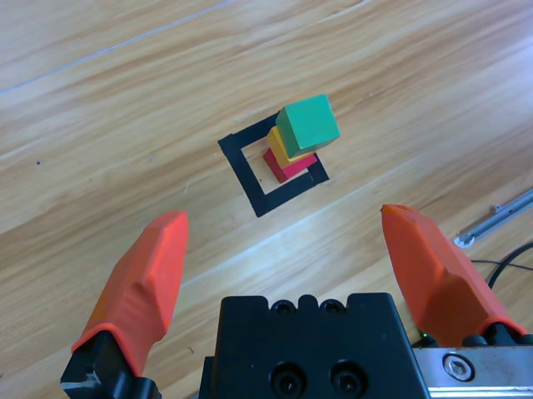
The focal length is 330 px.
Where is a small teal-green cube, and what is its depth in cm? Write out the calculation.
Pixel: (308, 126)
Endpoints: (281, 135), (334, 116)
Apparent size = √((334 - 281)² + (135 - 116)²) = 56 px
Physical size ≈ 5.0 cm
Depth = focal length × physical size / apparent size = 330 × 5.0 / 56 = 29.5 cm
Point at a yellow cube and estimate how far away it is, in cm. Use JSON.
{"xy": [275, 140], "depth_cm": 33.0}
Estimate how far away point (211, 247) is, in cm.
37.9
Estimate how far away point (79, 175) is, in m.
0.366
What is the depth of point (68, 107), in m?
0.371
